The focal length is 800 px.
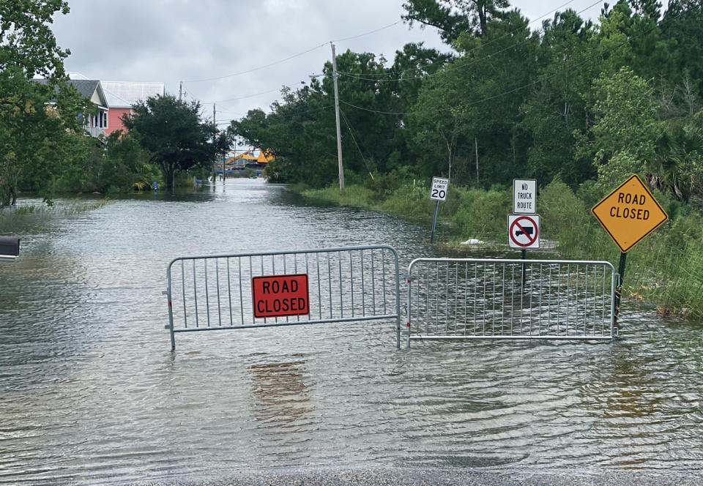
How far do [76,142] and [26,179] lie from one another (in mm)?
3071

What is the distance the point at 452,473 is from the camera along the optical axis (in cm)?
532

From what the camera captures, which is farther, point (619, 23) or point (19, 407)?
point (619, 23)

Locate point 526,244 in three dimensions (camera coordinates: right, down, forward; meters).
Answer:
(2.75, 0.02, 12.54)

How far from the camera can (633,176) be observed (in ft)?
32.4

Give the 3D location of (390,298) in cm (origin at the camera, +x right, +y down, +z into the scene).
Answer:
(60, 85, 1230)

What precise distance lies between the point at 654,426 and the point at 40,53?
83.9ft

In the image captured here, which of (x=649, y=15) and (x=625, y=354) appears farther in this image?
(x=649, y=15)

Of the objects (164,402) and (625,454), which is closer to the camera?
(625,454)

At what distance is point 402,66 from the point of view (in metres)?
71.9

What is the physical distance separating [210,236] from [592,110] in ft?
71.2

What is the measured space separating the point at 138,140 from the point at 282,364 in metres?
61.1

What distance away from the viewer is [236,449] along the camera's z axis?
582 cm

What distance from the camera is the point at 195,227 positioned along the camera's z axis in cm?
2720

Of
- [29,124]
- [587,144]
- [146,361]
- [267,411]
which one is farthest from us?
[587,144]

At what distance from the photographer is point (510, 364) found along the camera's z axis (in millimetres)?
8367

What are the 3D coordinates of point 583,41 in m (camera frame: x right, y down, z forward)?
(13.36, -11.63, 45.91)

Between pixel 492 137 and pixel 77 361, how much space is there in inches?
1873

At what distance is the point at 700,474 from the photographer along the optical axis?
532cm

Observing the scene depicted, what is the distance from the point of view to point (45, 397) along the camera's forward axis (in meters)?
7.21

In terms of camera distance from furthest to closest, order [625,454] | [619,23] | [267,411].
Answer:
[619,23], [267,411], [625,454]

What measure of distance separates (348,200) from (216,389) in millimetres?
42121

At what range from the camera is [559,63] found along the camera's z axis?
43.8 meters
